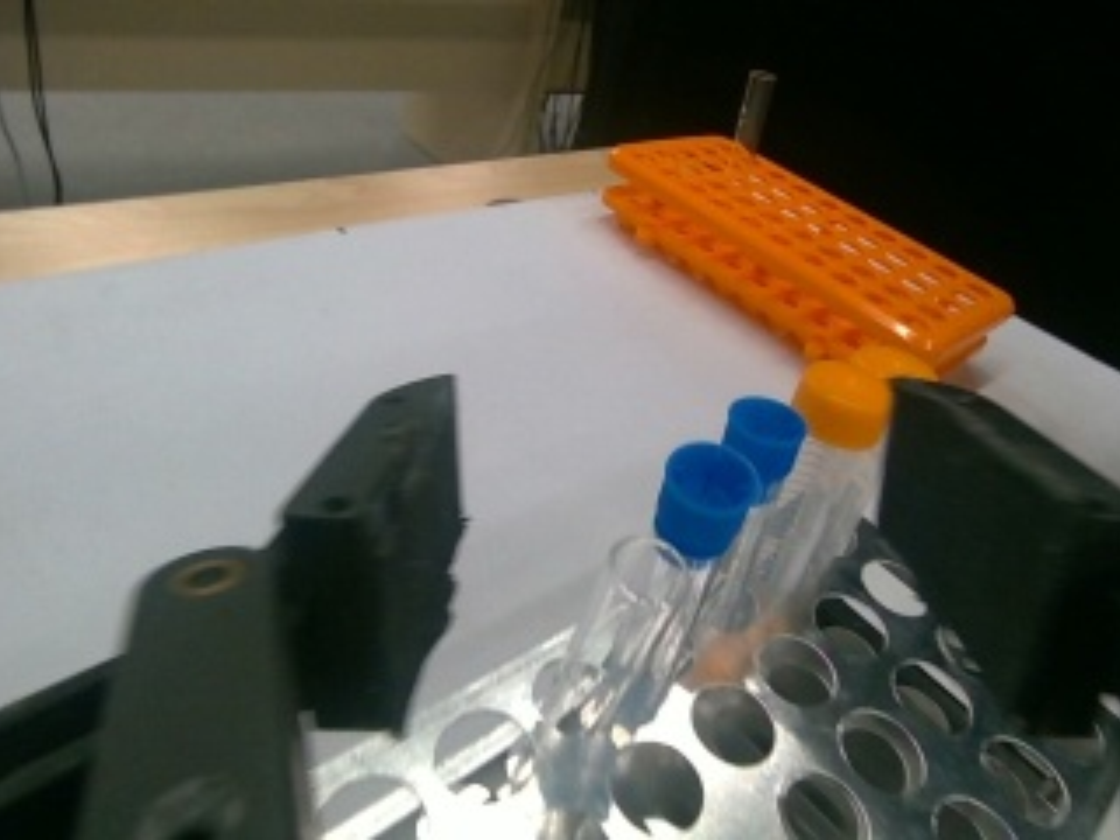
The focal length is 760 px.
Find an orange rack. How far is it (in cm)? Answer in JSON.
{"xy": [845, 288], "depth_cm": 40.7}
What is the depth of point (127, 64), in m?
1.332
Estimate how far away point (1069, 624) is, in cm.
7.6
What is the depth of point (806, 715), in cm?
16.5
